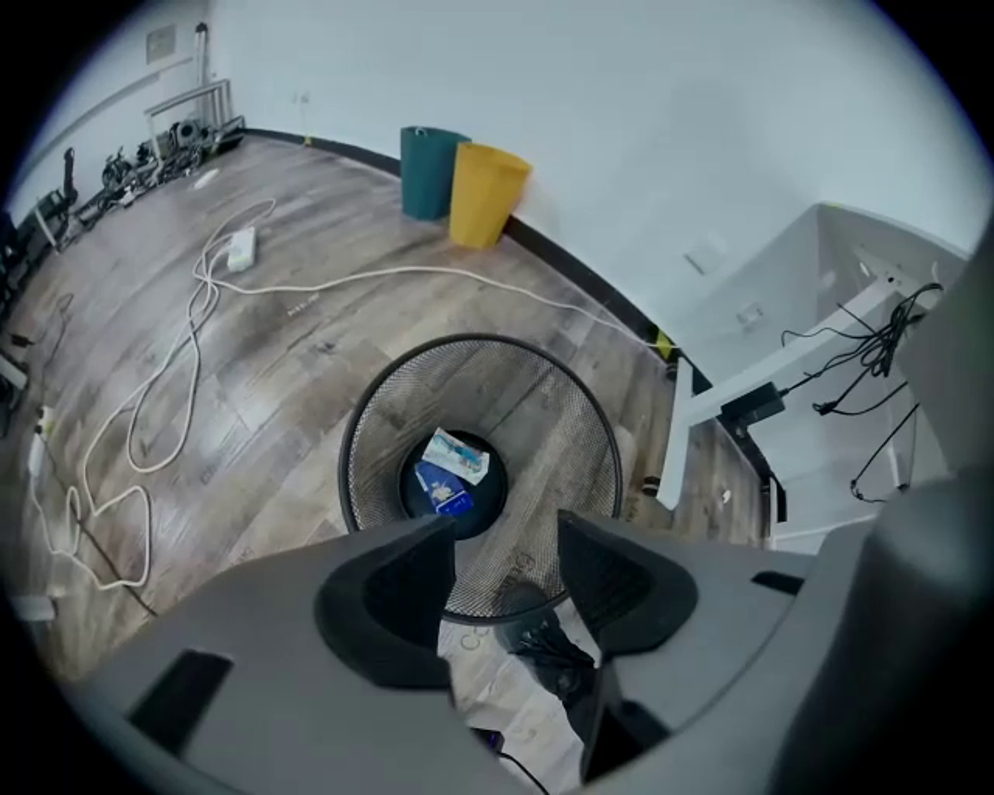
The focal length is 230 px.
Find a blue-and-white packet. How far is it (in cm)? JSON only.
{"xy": [455, 465], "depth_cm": 39.2}
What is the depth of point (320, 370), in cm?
42.0
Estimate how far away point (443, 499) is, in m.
0.40
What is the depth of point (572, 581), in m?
0.08
